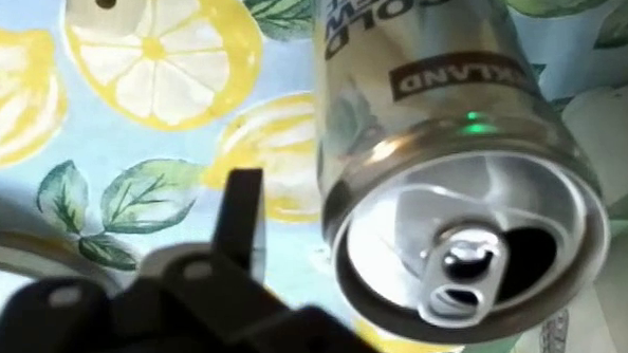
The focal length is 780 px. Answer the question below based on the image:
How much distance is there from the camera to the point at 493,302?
16.1 cm

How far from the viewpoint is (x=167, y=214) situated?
0.353m

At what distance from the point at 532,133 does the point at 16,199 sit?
0.882ft

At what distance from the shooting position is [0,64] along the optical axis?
0.982 ft

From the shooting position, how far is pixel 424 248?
151 mm

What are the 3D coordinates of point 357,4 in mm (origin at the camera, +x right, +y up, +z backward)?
(11, 42, -187)

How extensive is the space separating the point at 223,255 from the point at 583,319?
0.164 meters

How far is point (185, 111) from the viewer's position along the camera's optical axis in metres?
0.316

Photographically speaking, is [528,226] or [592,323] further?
[592,323]

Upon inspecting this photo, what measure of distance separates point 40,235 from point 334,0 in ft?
0.724

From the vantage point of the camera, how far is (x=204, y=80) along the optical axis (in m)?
0.306

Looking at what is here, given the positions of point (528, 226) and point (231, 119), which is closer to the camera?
point (528, 226)

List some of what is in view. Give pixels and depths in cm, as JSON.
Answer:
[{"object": "silver cold brew coffee can", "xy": [426, 24], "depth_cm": 16.5}]

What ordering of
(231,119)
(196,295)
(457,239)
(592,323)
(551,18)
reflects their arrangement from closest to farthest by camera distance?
(196,295) < (457,239) < (592,323) < (551,18) < (231,119)

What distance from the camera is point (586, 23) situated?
11.47 inches

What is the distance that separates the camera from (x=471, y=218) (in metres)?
0.147

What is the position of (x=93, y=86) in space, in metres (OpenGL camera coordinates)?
(-0.088, 0.036, -0.307)

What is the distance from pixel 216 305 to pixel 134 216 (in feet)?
0.830
